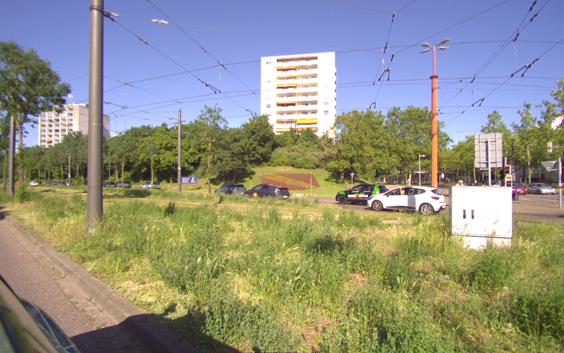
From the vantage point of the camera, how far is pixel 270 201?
1848 cm

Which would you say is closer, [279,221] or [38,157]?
[279,221]

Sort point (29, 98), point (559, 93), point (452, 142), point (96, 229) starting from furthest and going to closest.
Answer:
point (452, 142) → point (559, 93) → point (29, 98) → point (96, 229)

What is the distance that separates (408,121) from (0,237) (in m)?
76.8

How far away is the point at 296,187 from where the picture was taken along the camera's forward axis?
43.7m

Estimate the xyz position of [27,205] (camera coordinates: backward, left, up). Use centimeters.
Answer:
(-1493, 1275, -149)

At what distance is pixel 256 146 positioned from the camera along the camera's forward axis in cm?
5227

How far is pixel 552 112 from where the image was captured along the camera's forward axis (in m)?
35.9

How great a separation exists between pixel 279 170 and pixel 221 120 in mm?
29092

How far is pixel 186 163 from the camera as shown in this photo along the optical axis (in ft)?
199

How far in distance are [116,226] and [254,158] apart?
46.1 m

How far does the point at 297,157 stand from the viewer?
54052 millimetres

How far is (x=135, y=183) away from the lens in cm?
6458

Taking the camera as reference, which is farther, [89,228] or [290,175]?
[290,175]

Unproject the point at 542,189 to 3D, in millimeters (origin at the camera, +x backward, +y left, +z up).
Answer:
(-35709, -32272, -1619)

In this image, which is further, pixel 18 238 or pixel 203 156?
pixel 203 156

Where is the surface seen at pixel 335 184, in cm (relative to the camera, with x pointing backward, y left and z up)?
(-4722, -935, -140)

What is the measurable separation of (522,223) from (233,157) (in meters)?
40.8

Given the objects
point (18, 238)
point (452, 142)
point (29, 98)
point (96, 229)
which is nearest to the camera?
point (96, 229)

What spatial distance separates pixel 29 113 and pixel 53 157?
52.3m

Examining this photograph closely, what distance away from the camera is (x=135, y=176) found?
70.7 meters

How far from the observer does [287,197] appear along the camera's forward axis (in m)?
19.0

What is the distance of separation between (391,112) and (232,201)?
64714mm
